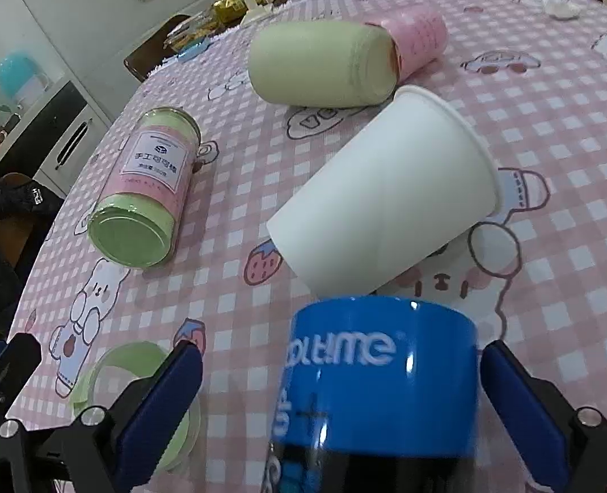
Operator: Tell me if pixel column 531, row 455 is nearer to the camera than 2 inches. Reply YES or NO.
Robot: NO.
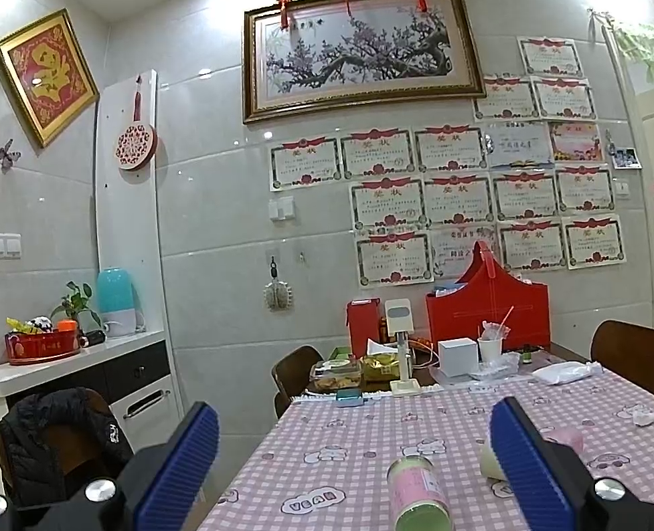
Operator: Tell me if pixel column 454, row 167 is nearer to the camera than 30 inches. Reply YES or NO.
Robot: NO.
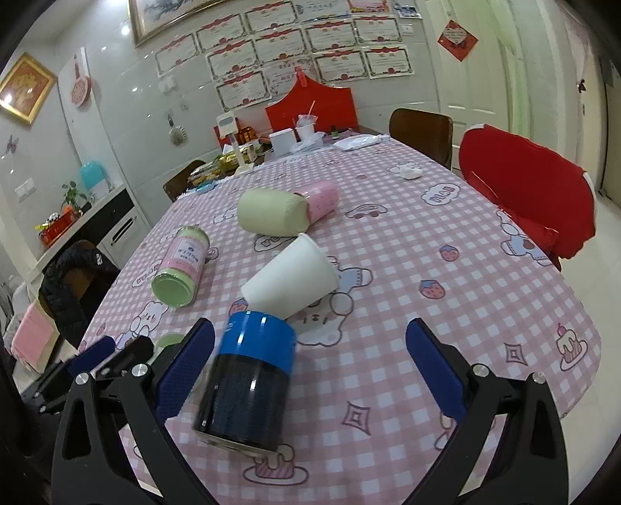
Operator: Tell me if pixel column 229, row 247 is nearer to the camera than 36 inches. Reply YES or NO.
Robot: YES.
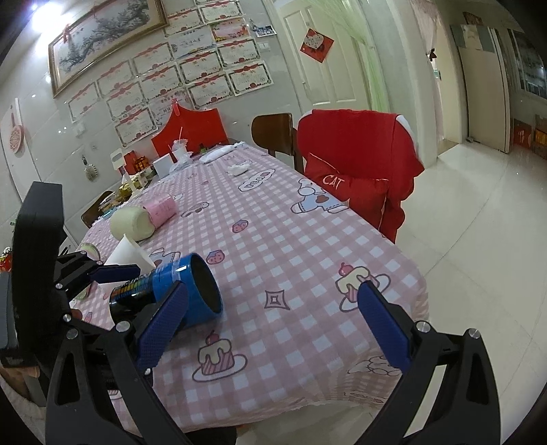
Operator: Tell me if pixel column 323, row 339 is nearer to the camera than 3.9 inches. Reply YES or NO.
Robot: NO.
